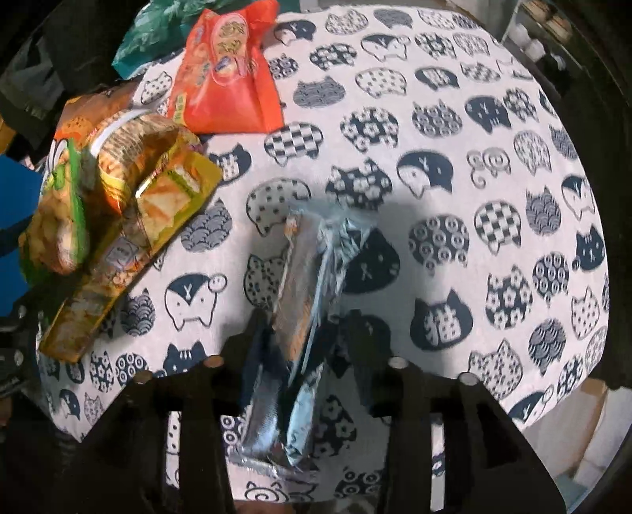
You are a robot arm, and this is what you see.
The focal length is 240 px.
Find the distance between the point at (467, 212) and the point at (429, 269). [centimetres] 4.7
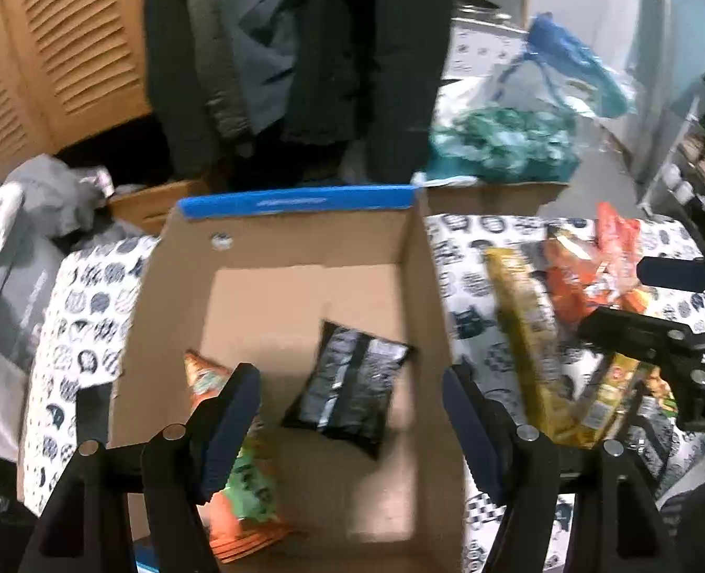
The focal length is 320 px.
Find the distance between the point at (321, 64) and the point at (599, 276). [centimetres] 51.6
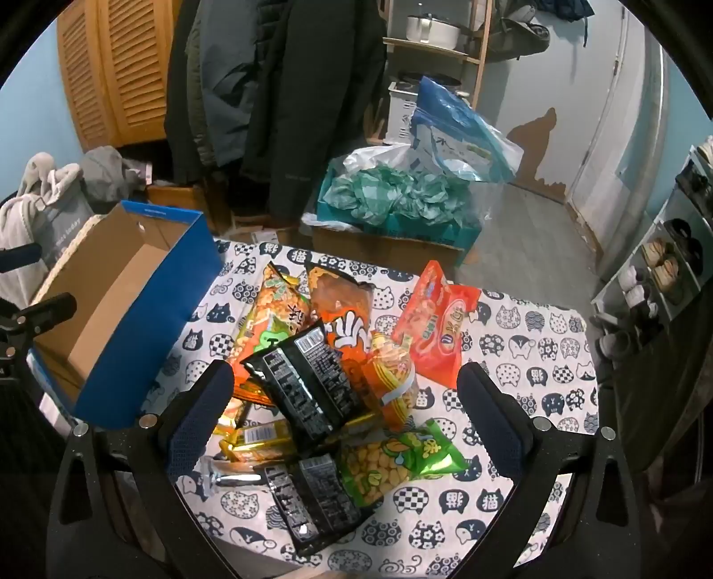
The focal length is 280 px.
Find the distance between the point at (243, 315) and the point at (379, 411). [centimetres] 21.3
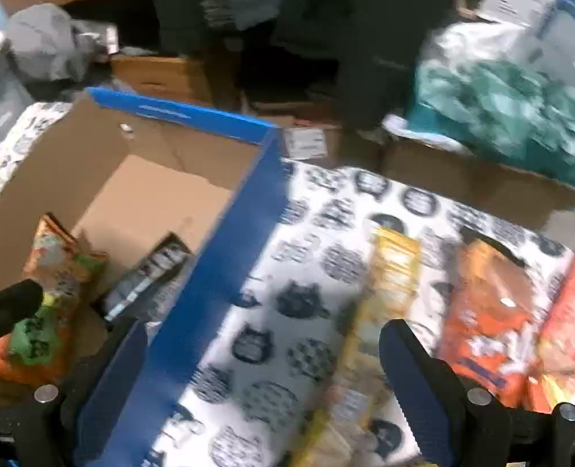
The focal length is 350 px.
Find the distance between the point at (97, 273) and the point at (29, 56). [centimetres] 65.3
